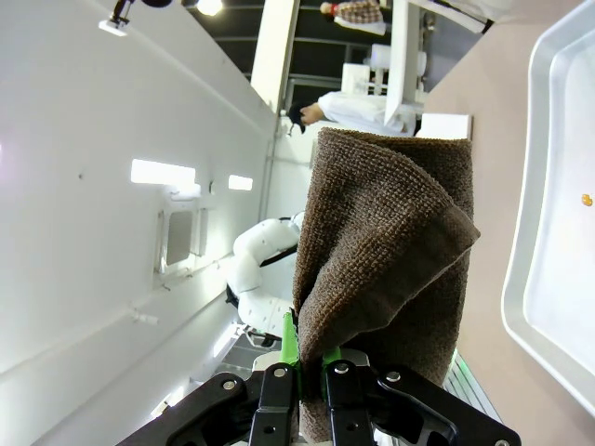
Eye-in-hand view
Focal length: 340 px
How far away from the viewer does the spot at 168,186 sit?
Answer:
about 289 cm
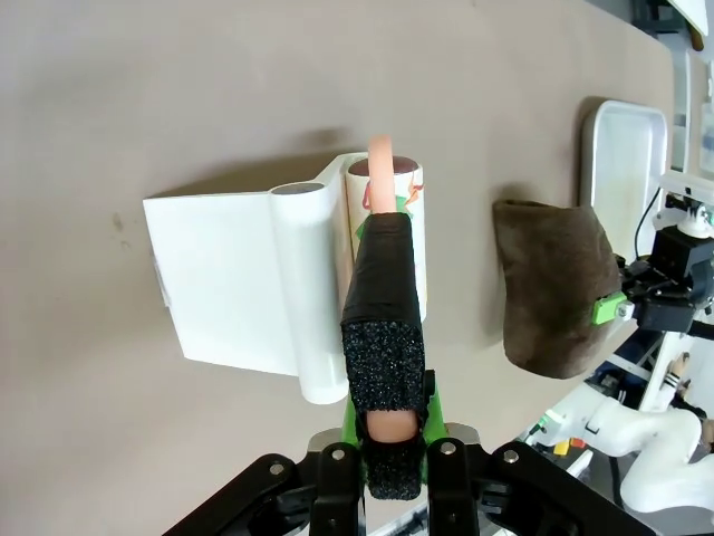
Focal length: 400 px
How far away from the viewer does the roll at pixel 411,197 sit?
Answer:
about 20 cm
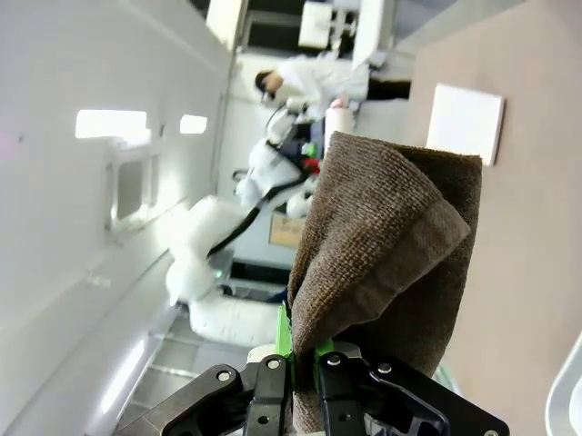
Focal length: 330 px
How far away from the viewer does the spot at 95,163 sit?
Answer:
about 220 cm
